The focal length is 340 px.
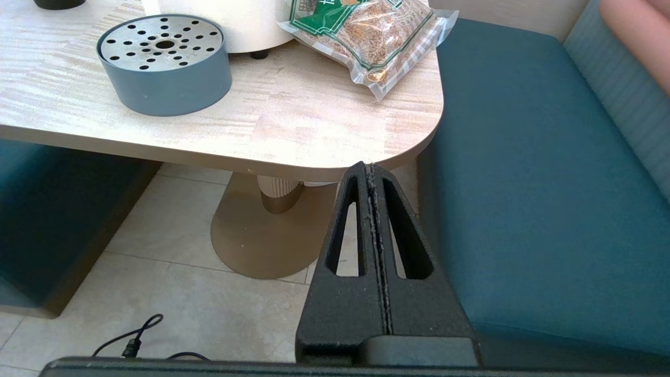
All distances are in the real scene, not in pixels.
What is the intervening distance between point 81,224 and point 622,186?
4.211ft

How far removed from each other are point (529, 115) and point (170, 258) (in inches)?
41.81

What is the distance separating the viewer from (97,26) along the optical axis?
1.483 ft

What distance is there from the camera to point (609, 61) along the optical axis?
1.00m

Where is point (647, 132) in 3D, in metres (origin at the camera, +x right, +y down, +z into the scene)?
(0.796, -0.148, 0.840)

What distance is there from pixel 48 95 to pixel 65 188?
54.4 cm

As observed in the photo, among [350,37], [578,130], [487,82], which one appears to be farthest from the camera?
[487,82]

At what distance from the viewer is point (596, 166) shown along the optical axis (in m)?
0.75

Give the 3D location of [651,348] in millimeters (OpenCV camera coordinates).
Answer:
(496, 249, 518)

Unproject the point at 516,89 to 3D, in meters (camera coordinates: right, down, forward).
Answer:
(0.511, -0.287, 0.938)

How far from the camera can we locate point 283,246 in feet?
3.30

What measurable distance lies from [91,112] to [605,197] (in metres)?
0.89

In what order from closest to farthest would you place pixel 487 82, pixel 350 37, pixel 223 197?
pixel 350 37
pixel 487 82
pixel 223 197

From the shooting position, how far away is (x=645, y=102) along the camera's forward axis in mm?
853

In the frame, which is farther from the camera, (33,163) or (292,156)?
(33,163)

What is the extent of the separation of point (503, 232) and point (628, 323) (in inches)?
8.97

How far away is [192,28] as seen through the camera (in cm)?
36.1

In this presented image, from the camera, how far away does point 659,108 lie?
816 mm

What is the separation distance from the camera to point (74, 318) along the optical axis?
850mm

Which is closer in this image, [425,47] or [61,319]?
[425,47]

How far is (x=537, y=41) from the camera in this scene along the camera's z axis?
114.2cm

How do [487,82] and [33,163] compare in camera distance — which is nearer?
[33,163]

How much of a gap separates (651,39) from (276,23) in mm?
995
